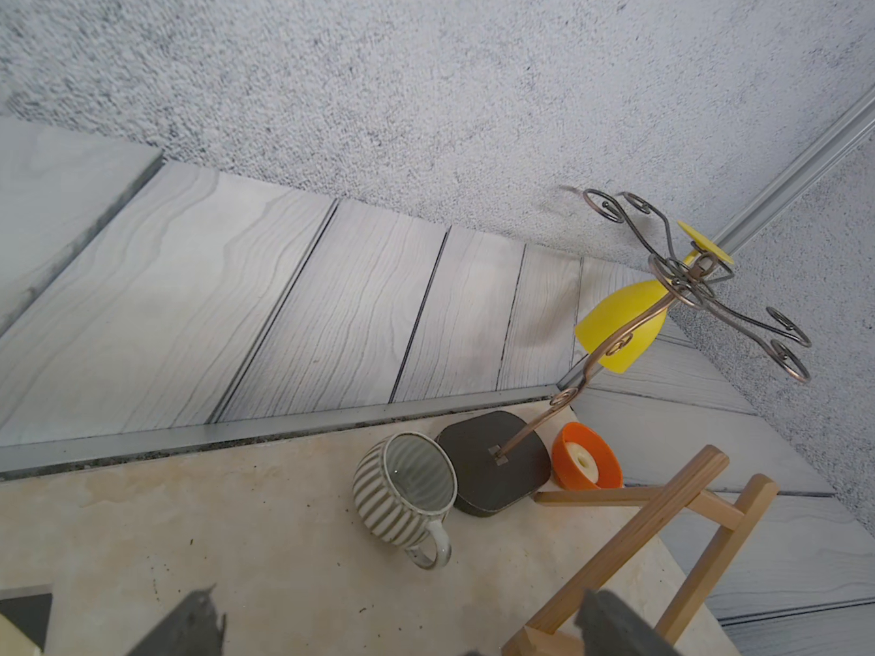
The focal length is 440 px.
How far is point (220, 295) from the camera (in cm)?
33.6
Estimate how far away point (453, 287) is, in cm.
47.4
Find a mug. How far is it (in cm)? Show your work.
Location: (406, 478)
Edges: (354, 494), (452, 503)
Size in the image = sqrt((452 - 354)^2 + (503 - 494)^2) = 98 px
Real size ≈ 9.6 cm
Depth = focal length * real size / size in the image = 440 * 9.6 / 98 = 43.1 cm
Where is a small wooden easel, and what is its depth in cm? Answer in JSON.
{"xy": [541, 649], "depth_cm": 39.1}
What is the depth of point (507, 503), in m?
0.54
